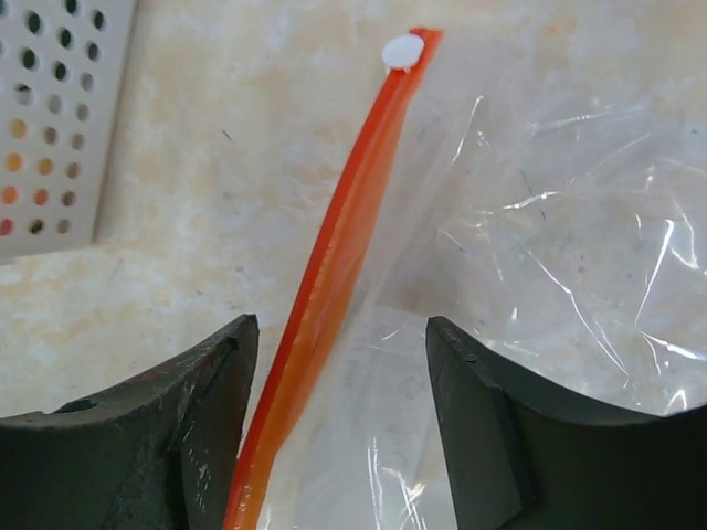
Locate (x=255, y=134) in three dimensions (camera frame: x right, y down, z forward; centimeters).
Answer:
(-5.0, -6.8, 21.9)

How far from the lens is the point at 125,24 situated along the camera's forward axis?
22.2 cm

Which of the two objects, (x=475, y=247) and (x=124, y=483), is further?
(x=475, y=247)

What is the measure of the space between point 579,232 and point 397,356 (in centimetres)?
10.0

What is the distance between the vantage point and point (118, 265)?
247mm

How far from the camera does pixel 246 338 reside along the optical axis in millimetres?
136

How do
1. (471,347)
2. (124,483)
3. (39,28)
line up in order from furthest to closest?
(39,28), (471,347), (124,483)

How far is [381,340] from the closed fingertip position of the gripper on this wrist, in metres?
0.068

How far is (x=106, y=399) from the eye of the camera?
82 mm

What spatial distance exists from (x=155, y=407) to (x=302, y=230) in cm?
14.9

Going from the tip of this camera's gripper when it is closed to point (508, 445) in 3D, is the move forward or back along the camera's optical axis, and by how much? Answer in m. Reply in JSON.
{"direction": "back", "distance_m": 0.072}

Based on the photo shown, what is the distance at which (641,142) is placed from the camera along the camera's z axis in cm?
17.8

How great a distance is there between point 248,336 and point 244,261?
0.313ft

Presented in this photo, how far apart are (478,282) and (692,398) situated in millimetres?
101

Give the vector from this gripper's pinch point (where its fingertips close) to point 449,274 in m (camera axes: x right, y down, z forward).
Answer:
(0.048, -0.017, 0.053)

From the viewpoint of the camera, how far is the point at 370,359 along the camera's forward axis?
0.215 metres

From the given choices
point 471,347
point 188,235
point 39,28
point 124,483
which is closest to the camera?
point 124,483

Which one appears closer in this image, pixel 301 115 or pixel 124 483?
pixel 124 483

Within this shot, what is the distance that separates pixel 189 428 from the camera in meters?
0.085

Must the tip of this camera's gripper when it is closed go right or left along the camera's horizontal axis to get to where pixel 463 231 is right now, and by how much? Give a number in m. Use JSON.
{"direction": "right", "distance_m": 0.054}

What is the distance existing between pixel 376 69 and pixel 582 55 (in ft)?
0.292

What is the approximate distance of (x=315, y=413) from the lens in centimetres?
22.5

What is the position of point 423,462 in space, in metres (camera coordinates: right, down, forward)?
(0.035, 0.096, 0.213)

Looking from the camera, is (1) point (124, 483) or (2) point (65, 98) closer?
(1) point (124, 483)

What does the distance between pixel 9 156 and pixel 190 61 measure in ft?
0.315

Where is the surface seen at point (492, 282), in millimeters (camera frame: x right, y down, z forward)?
(63, 6, 198)

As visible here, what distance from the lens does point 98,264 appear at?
250 millimetres
